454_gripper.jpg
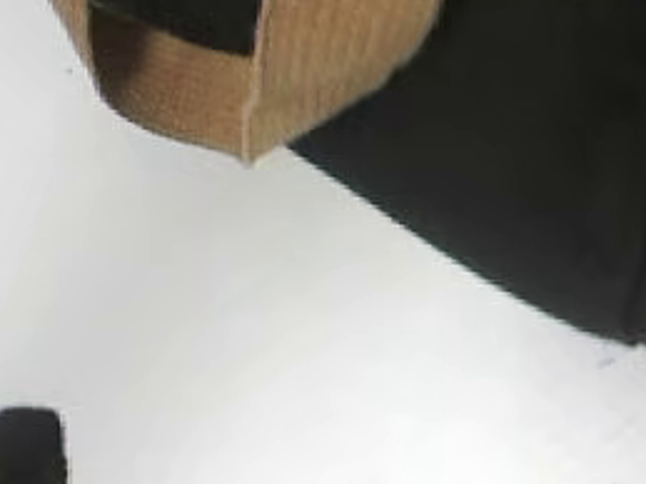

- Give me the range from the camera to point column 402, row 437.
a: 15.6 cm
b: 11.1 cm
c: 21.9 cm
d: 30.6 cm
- d
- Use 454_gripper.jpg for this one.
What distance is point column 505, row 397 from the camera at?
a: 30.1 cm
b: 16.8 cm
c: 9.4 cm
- a
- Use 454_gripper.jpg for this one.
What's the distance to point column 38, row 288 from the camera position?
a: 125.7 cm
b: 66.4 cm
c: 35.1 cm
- c
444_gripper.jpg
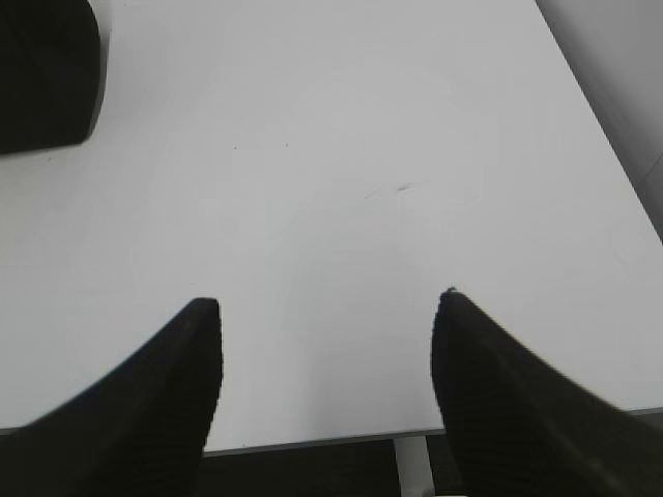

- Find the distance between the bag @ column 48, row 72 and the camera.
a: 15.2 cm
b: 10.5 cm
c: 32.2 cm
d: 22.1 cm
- c
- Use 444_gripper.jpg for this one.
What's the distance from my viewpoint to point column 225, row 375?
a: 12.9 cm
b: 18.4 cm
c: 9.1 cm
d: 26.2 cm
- d
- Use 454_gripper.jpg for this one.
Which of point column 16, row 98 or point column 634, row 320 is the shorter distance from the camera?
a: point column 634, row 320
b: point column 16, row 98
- a
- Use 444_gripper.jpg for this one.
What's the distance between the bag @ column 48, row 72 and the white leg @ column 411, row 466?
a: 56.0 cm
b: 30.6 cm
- a
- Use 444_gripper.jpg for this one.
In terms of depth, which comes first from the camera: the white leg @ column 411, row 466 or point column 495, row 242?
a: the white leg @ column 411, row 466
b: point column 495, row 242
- b
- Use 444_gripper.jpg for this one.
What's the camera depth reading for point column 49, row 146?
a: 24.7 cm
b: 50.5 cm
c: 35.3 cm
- c
